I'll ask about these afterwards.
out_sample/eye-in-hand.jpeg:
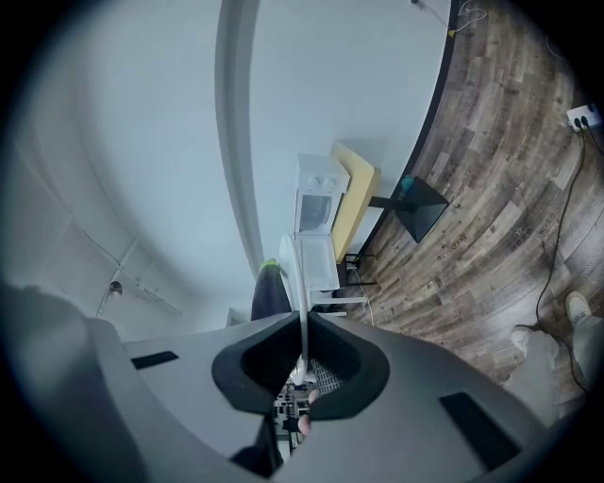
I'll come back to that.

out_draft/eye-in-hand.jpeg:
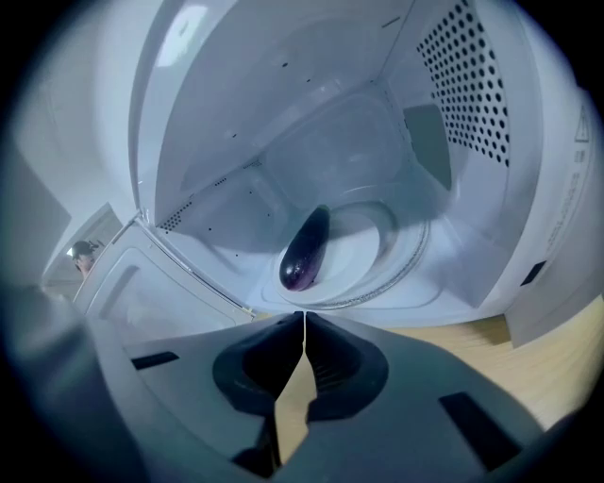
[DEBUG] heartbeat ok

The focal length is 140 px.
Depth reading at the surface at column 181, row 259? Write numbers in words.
Sixteen centimetres.
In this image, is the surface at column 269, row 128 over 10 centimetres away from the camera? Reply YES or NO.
YES.
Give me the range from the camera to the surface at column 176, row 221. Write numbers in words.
Fifteen centimetres.
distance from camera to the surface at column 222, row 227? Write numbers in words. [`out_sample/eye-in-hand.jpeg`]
One hundred twenty-three centimetres.
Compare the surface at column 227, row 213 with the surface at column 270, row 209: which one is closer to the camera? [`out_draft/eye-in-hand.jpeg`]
The surface at column 227, row 213.
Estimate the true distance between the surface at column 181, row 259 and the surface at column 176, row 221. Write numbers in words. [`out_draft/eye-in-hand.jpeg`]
Five centimetres.
